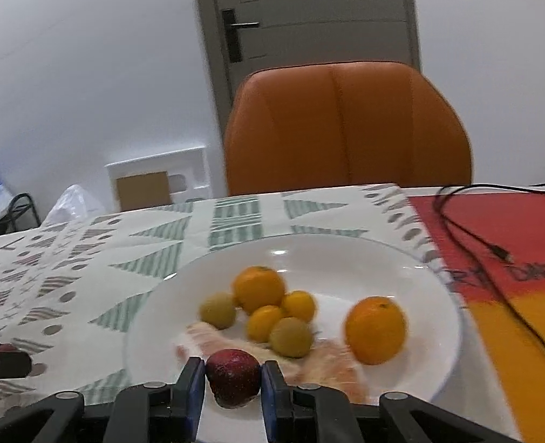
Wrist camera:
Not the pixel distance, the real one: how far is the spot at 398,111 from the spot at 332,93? 5.3 inches.
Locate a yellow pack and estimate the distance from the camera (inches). I can't answer that: there isn't a yellow pack in the photo.
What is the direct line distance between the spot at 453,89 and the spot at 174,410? 59.4 inches.
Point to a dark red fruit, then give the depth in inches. 232,377, 4.8 inches
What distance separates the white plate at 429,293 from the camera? 9.6 inches.
